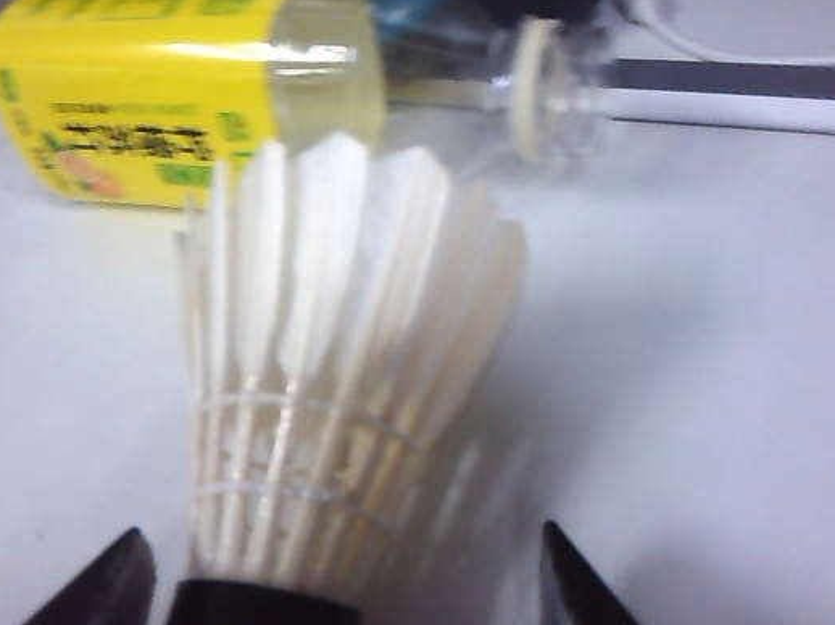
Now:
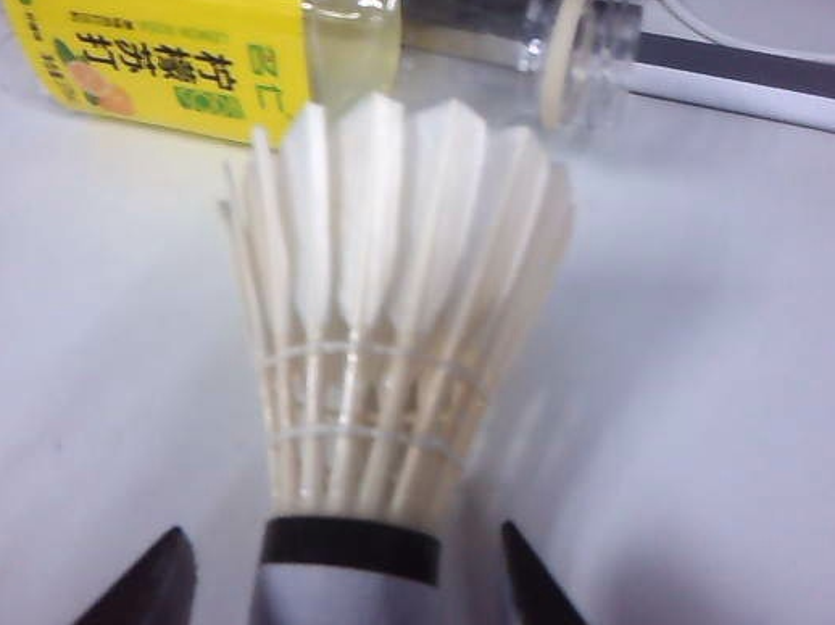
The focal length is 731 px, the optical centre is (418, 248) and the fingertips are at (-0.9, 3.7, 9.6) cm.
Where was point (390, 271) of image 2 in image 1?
[336, 318]
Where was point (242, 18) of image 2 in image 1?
[212, 88]
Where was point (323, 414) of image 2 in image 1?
[249, 470]
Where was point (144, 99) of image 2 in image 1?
[129, 180]
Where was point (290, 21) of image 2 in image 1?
[257, 86]
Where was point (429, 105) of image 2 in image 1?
[390, 152]
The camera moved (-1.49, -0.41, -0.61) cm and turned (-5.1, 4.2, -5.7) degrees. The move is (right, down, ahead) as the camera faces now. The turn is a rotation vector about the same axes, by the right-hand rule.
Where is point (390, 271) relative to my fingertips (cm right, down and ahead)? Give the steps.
In image 1: (336, 318)
Lens distortion: small
Corrected for the turn = (336, 318) rotated by (5.1, -4.2, 5.7) degrees = (278, 242)
Parallax in x = 278 − 390 = -112 px
Pixels from centre = 278 − 418 = -140 px
Depth = (focal length × move right − pixels from centre × move ahead) ÷ parallax = (731 × (-1.49) − (-140) × (-0.61)) ÷ (-112) = (-1089.19 − 85.4) ÷ (-112) = -1174.59 ÷ (-112) = 10.5 cm
Right of the camera = (x − centre x) × depth ÷ focal length = (390 − 418) × 10.5 ÷ 731 = -0.4 cm
Down from the camera = (y − centre y) × depth ÷ focal length = (271 − 248) × 10.5 ÷ 731 = 0.3 cm
From the fingertips = (right, down, depth) − fingertips = (-0.4, 0.3, 10.5) − (-0.9, 3.7, 9.6) = (0.5, -3.4, 0.9) cm
Would closing now pinch that exact spot? no
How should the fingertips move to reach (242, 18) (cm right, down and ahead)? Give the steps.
In image 1: (212, 88)
Lens distortion: small
Corrected for the turn = (212, 88) rotated by (5.1, -4.2, 5.7) degrees = (168, -10)
Parallax in x = 168 − 242 = -74 px
Pixels from centre = 168 − 418 = -250 px
Depth = (focal length × move right − pixels from centre × move ahead) ÷ parallax = (731 × (-1.49) − (-250) × (-0.61)) ÷ (-74) = (-1089.19 − 152.5) ÷ (-74) = -1241.69 ÷ (-74) = 16.8 cm
Right of the camera = (x − centre x) × depth ÷ focal length = (242 − 418) × 16.8 ÷ 731 = -4.0 cm
Down from the camera = (y − centre y) × depth ÷ focal length = (18 − 248) × 16.8 ÷ 731 = -5.3 cm
From the fingertips = (right, down, depth) − fingertips = (-4.0, -5.3, 16.8) − (-0.9, 3.7, 9.6) = (-3.1, -9.0, 7.2) cm
Would closing now pinch that exact spot? no
